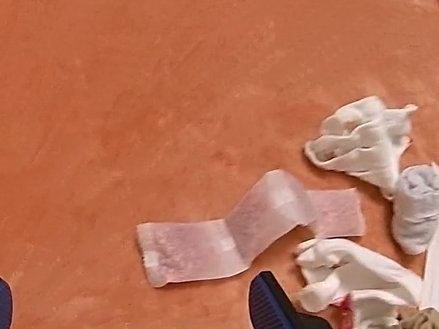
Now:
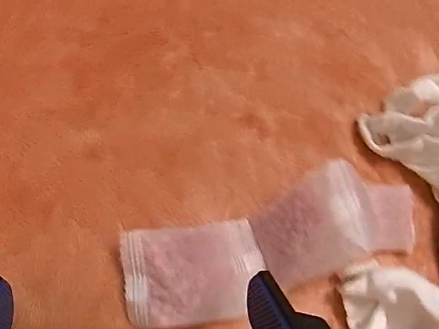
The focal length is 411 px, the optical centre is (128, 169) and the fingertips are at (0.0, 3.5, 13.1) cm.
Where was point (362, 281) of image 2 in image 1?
[310, 250]
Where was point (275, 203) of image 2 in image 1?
[238, 204]
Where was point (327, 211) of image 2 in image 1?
[268, 201]
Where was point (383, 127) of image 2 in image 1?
[321, 147]
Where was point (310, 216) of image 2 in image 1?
[258, 207]
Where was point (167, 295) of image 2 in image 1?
[170, 262]
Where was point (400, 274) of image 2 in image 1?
[339, 242]
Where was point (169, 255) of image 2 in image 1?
[169, 237]
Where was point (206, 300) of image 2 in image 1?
[196, 266]
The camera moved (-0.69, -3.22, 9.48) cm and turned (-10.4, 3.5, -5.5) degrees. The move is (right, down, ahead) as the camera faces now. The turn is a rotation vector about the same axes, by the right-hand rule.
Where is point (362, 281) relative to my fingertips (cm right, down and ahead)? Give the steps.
Same point in image 1: (310, 250)
Lens distortion: significant, but it mostly cancels in the depth
With the camera's turn undone = (310, 250) rotated by (10.4, -3.5, 5.5) degrees = (272, 188)
Parallax in y = 188 − 281 = -93 px
Pixels from centre = 188 − 169 = 19 px
Depth = (focal length × move down − pixels from centre × move ahead) ÷ parallax = (411 × (-3.22) − 19 × 9.48) ÷ (-93) = (-1323.42 − 180.12) ÷ (-93) = -1503.54 ÷ (-93) = 16.2 cm
Right of the camera ≈ 10.9 cm
Down from the camera ≈ 5.1 cm
Offset = (right, down, depth) − fingertips = (10.9, 5.1, 16.2) − (0.0, 3.5, 13.1) = (10.9, 1.6, 3.1) cm
Between the fingers? no
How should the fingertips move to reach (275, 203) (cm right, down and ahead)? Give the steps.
Same point in image 1: (238, 204)
Lens distortion: small
With the camera's turn undone = (238, 204) rotated by (10.4, -3.5, 5.5) degrees = (211, 138)
Parallax in y = 138 − 203 = -65 px
Pixels from centre = 138 − 169 = -31 px
Depth = (focal length × move down − pixels from centre × move ahead) ÷ parallax = (411 × (-3.22) − (-31) × 9.48) ÷ (-65) = (-1323.42 − (-293.88)) ÷ (-65) = -1029.54 ÷ (-65) = 15.8 cm
Right of the camera ≈ 5.9 cm
Down from the camera ≈ 1.4 cm
Offset = (right, down, depth) − fingertips = (5.9, 1.4, 15.8) − (0.0, 3.5, 13.1) = (5.9, -2.1, 2.7) cm
Between the fingers? no
